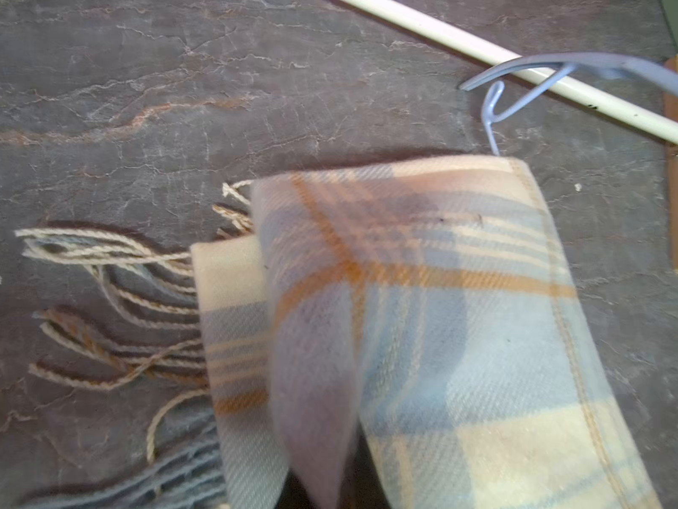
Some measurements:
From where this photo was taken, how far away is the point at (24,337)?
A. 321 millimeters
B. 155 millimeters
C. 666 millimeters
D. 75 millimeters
B
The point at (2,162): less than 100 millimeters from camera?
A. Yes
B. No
B
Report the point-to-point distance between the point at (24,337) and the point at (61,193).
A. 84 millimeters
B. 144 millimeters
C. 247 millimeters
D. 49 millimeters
A
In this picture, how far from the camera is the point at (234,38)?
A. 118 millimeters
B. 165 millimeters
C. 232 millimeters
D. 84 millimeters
C
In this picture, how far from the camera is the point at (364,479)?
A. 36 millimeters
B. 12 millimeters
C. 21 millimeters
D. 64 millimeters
D
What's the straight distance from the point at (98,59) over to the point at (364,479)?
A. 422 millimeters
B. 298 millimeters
B
